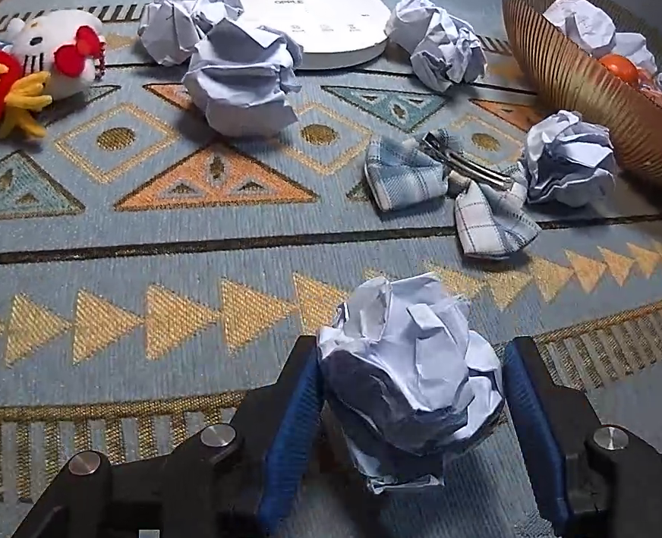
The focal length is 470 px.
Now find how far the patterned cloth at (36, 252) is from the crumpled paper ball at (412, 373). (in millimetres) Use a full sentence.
The distance separating the crumpled paper ball at (412, 373) and the patterned cloth at (36, 252) is roughly 143 mm.
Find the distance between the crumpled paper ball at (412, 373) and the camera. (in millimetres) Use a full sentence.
The distance from the camera to the crumpled paper ball at (412, 373) comes out to 98 mm.
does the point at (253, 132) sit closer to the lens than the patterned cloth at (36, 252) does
No
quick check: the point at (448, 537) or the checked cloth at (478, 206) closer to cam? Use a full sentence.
Between the checked cloth at (478, 206) and the point at (448, 537), the nearer to the camera turns out to be the point at (448, 537).
